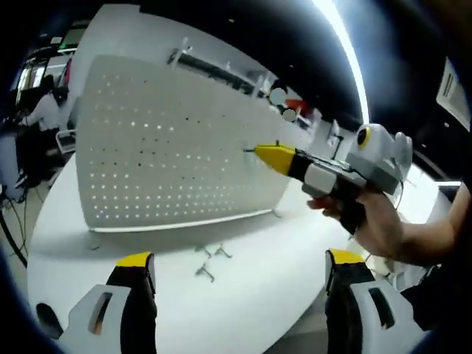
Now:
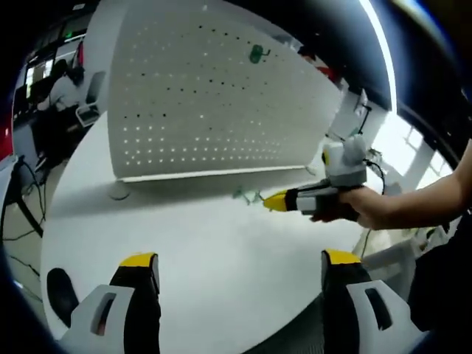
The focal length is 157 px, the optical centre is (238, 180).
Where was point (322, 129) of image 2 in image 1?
hidden
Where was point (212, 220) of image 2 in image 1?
[175, 274]
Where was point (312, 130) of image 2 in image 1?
[276, 176]
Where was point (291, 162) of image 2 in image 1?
[256, 208]
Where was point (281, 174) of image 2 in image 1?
[245, 222]
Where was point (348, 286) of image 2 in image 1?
on the gripper
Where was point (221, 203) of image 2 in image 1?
[184, 258]
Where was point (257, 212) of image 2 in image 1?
[219, 263]
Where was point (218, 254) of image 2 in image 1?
[181, 304]
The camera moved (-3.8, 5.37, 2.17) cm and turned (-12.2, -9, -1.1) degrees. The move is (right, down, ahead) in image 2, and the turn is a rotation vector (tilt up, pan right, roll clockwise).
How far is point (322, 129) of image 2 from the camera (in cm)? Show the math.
In image 1: hidden, so can't triangulate
Estimated depth ≈ 53.6 cm
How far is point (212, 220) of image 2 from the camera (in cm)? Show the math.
In image 1: (175, 274)
Lens distortion: too large to triangulate
Estimated depth ≈ 29.7 cm
